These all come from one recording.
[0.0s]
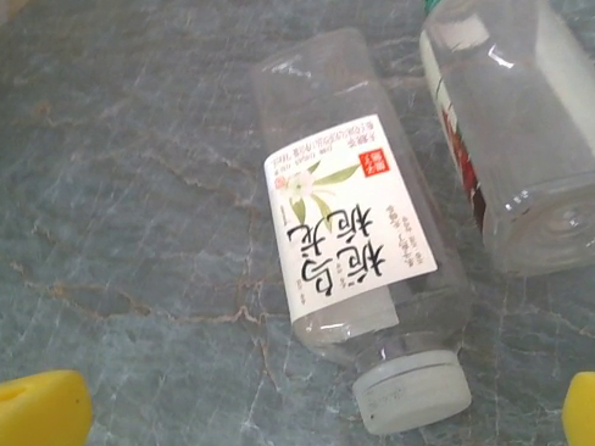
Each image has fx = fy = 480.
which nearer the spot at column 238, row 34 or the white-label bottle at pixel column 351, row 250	The white-label bottle at pixel column 351, row 250
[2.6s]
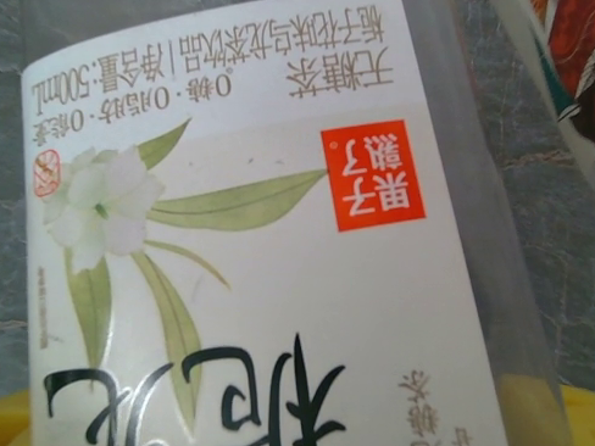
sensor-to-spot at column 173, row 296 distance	2.2 inches
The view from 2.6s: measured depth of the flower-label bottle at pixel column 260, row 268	2.2 inches
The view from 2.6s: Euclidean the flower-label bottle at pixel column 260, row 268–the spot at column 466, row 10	5.3 inches
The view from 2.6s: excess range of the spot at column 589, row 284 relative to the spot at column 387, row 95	2.3 inches
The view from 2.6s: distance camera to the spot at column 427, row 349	2.1 inches
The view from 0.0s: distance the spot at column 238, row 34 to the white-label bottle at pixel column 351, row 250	9.7 inches
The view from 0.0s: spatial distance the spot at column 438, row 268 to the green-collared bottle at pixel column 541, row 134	2.5 inches
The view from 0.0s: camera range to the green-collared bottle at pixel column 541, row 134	6.6 inches
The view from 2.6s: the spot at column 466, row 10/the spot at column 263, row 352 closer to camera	The spot at column 263, row 352
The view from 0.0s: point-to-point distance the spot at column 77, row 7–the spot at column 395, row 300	17.8 inches
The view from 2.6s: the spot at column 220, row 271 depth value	2.2 inches
